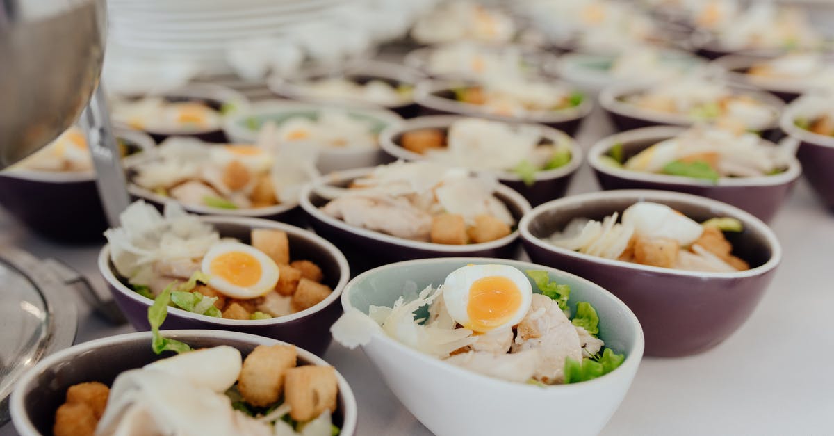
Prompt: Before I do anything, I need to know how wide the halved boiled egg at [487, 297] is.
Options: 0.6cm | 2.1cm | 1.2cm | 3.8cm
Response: 3.8cm

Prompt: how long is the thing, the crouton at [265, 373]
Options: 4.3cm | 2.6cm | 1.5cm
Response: 2.6cm

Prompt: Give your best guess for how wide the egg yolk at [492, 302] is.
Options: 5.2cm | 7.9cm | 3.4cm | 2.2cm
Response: 2.2cm

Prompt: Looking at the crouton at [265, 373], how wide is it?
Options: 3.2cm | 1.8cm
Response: 1.8cm

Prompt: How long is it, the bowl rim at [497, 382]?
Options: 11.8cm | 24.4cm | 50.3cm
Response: 11.8cm

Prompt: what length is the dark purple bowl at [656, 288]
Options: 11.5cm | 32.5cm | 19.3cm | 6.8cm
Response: 11.5cm

